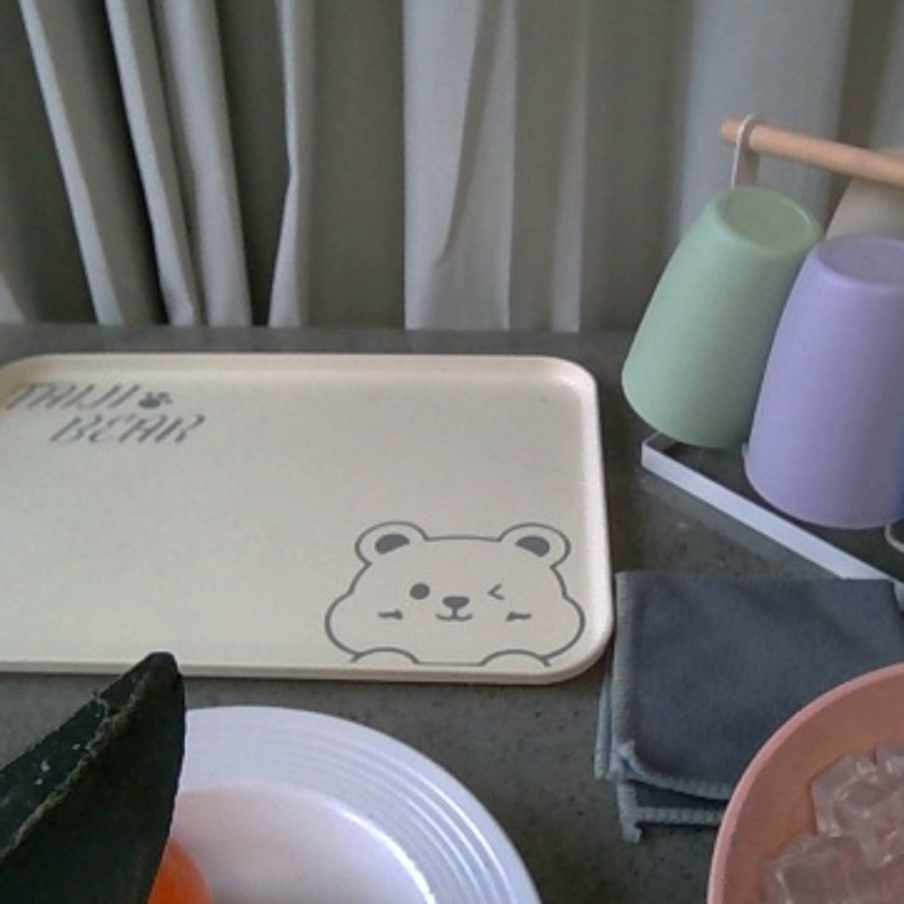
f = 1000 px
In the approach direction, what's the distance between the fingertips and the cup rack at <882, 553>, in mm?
301 mm forward.

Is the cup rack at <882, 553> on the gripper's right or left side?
Hmm, right.

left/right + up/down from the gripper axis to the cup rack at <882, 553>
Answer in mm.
Move 161 mm right and 195 mm down.

